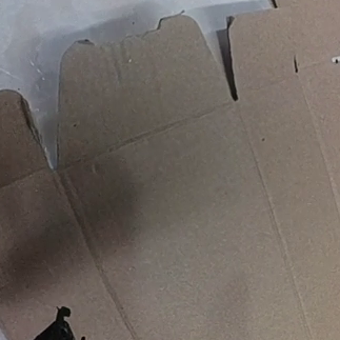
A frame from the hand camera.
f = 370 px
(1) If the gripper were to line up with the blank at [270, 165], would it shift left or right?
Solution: Right
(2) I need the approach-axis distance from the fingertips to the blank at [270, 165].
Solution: 4.2 inches
